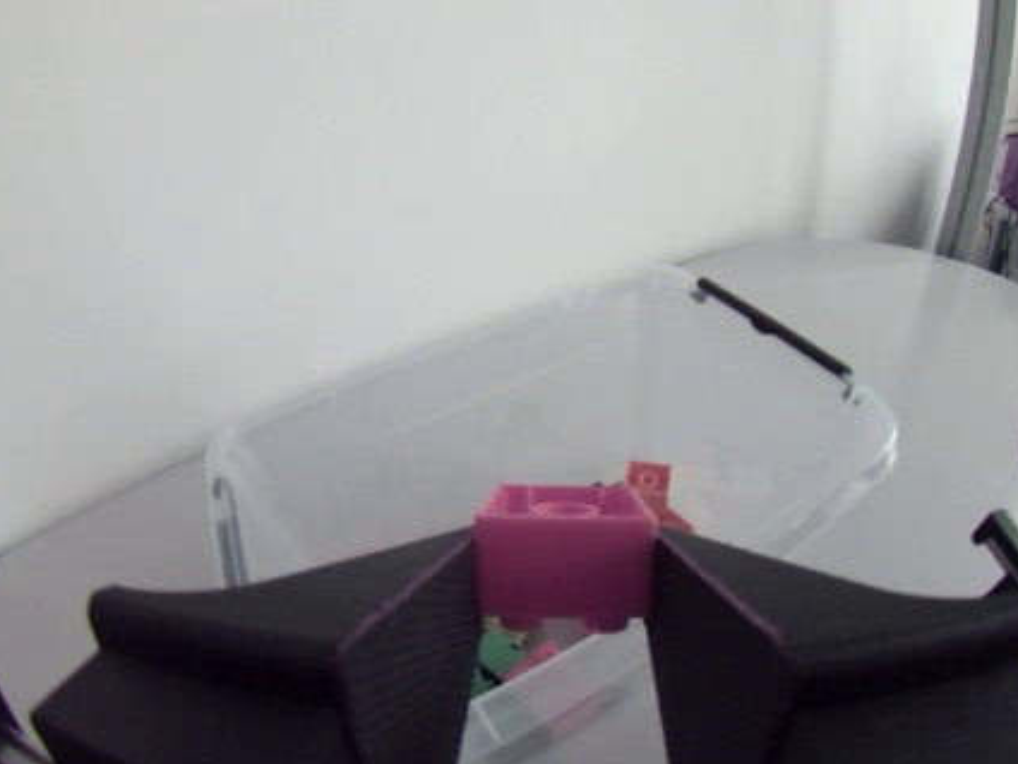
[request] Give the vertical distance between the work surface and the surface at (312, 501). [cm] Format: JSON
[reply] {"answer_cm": 12.1}
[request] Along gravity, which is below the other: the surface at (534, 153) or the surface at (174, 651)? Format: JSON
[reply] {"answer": "surface at (534, 153)"}
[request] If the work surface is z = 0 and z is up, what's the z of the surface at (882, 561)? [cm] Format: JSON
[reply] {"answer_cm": 0.0}
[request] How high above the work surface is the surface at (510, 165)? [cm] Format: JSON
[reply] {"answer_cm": 18.1}
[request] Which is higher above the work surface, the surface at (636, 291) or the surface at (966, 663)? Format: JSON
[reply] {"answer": "surface at (966, 663)"}
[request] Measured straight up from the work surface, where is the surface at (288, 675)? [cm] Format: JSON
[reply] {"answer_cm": 28.6}
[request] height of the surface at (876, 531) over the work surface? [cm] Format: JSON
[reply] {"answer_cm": 0.0}
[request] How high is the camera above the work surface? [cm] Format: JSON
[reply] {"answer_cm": 33.0}
